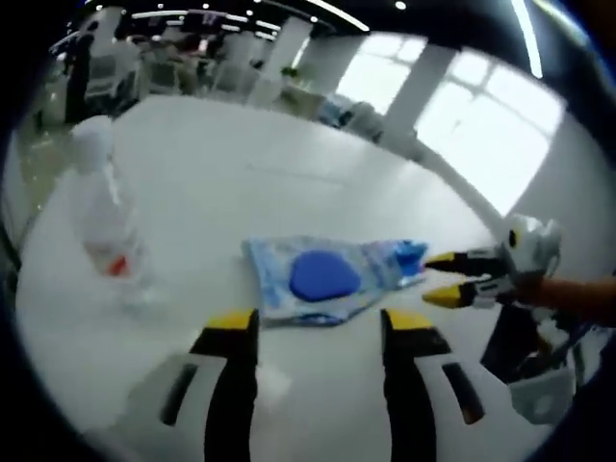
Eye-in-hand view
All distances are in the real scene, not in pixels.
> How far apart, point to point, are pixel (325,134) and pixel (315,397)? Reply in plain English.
I get 978 mm.
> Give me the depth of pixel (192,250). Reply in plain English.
Roughly 225 mm from the viewpoint.
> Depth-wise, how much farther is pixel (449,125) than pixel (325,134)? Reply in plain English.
That's about 1136 mm.
